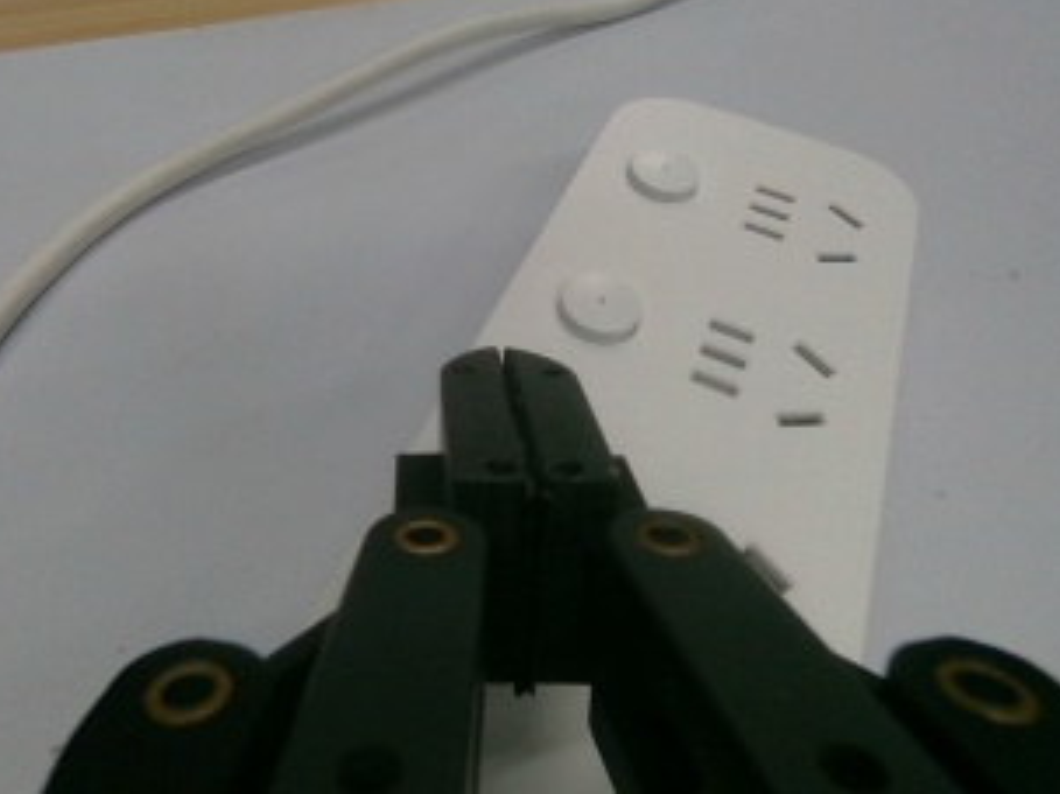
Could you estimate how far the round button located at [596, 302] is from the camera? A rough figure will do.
0.13 m
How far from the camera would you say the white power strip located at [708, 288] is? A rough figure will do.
0.14 m
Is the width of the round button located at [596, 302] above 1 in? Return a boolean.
false
